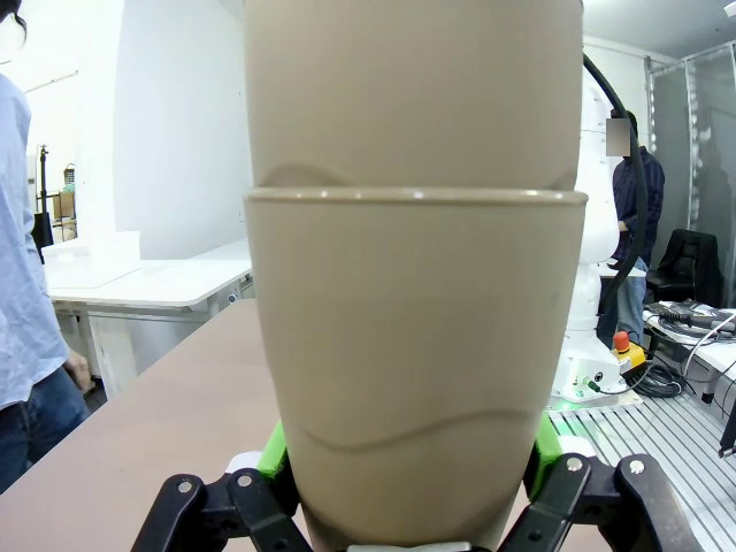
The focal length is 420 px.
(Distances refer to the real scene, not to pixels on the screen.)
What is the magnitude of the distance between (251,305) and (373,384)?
0.946 metres

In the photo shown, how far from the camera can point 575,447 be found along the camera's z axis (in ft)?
0.322

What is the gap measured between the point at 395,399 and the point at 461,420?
0.014 metres

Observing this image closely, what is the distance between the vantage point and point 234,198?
10.225 ft

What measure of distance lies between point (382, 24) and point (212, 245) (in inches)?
115.11

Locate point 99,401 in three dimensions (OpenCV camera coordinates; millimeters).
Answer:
(-1501, 654, 1925)

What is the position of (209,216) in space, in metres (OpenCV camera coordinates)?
(-1.093, -0.465, 2.705)

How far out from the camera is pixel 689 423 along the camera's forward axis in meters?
0.633

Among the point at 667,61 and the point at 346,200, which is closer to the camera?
the point at 346,200

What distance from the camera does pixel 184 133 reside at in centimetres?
225.1

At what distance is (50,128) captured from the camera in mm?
2264

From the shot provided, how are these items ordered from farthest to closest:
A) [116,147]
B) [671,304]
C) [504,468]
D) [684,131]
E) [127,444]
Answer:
[684,131] > [116,147] > [671,304] > [127,444] > [504,468]

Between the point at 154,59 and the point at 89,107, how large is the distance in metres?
0.497

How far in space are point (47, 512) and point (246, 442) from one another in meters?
0.245

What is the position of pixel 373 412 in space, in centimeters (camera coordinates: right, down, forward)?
(0.1, 2.4, 7.6)

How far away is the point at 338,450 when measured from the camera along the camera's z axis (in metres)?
0.083

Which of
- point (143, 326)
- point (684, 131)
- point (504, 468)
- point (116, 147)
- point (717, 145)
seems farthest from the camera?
point (684, 131)

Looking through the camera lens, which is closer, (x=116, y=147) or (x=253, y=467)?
(x=253, y=467)

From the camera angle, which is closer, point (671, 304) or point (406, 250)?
point (406, 250)

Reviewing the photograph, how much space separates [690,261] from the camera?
228.5 centimetres

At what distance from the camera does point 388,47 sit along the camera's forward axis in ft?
0.185

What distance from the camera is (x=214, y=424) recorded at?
47.1 centimetres

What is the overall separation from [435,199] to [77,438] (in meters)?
0.536
